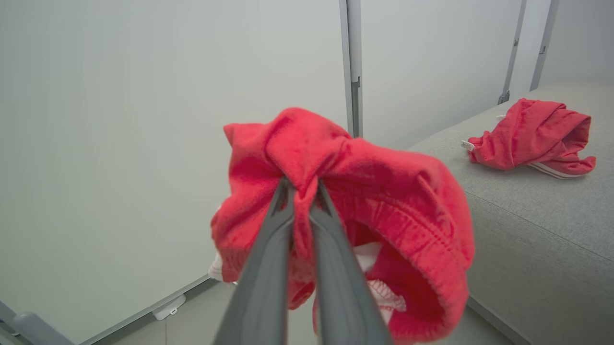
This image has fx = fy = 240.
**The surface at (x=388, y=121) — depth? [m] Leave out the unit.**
0.921

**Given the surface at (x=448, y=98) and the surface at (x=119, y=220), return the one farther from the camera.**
surface at (x=448, y=98)

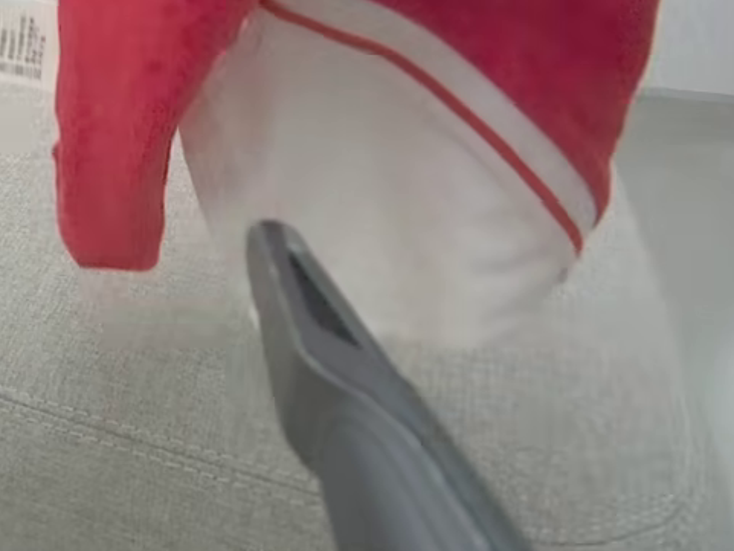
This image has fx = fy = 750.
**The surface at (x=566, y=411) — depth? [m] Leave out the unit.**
0.334

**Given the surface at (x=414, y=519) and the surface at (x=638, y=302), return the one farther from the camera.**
surface at (x=638, y=302)

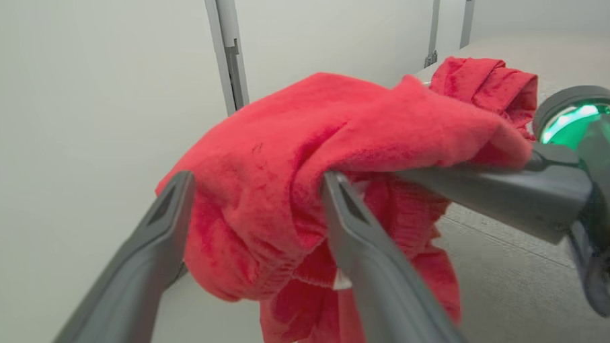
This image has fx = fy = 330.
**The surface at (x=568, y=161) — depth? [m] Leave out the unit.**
0.138

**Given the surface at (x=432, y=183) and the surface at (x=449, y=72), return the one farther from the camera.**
surface at (x=449, y=72)

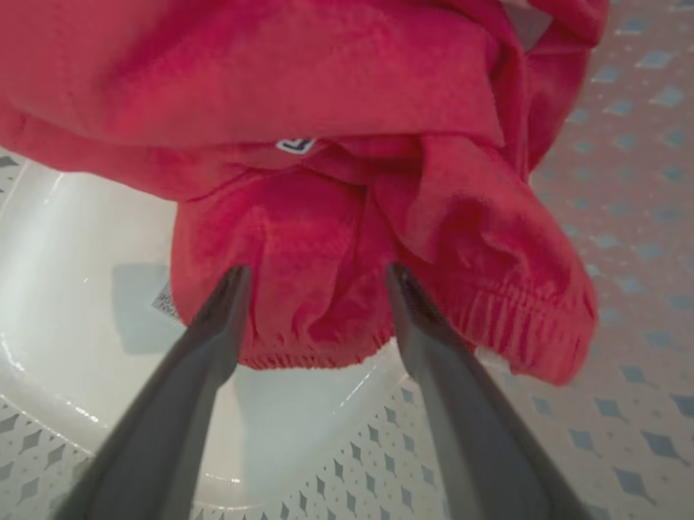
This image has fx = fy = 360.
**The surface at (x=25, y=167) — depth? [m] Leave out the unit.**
0.140

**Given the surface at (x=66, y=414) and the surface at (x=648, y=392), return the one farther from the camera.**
surface at (x=66, y=414)

